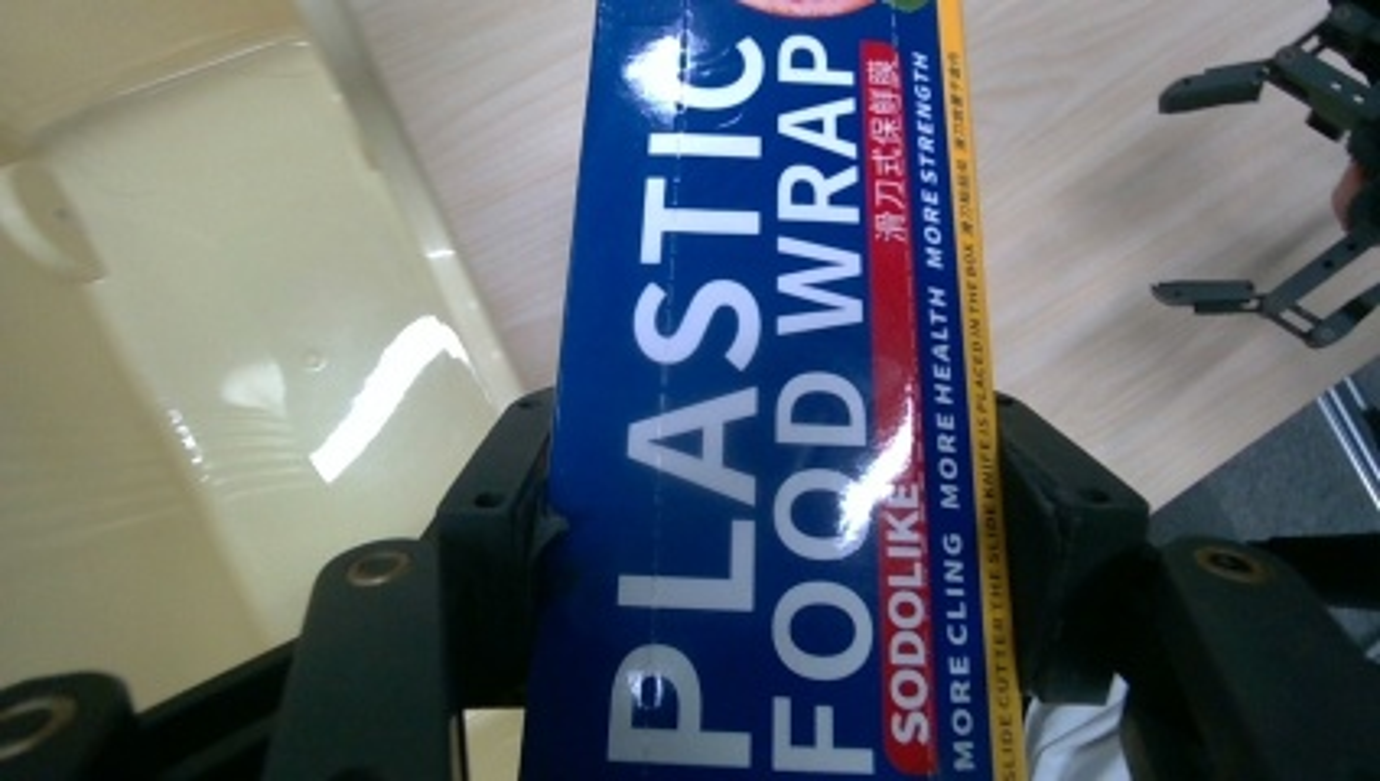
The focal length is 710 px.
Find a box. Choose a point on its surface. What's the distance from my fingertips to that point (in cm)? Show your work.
Where the fingertips would meet: pixel (750, 437), depth ≈ 11.4 cm
Box: pixel (772, 642), depth ≈ 7.9 cm
Forward = object depth − fingertip depth = 7.9 − 11.4 = -3.5 cm
Right of the fingertips ≈ 0.0 cm
Down from the fingertips ≈ 2.1 cm
Distance = √(forward² + right² + down²) = √((-3.5)² + 0.0² + 2.1²) = 4.1 cm
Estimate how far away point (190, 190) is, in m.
0.316
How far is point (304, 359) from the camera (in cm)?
32.2
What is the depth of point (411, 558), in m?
0.070
